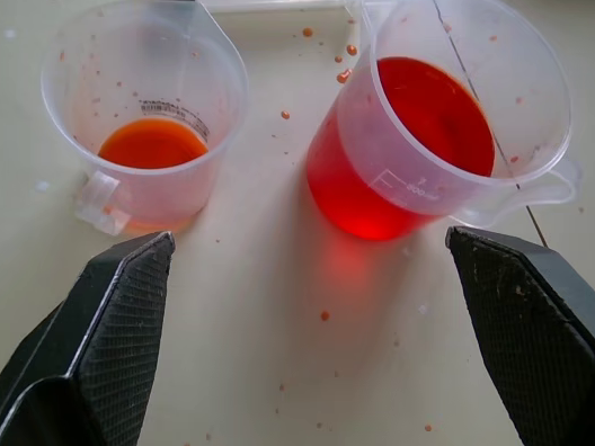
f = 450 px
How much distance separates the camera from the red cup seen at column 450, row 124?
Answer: 235 mm.
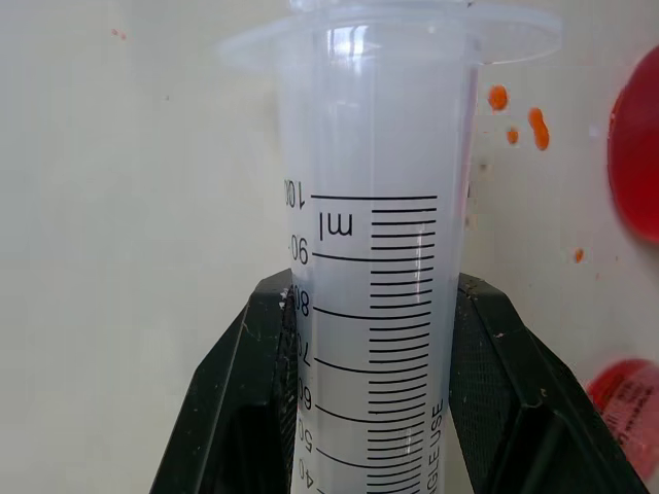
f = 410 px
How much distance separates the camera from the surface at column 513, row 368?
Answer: 63 mm.
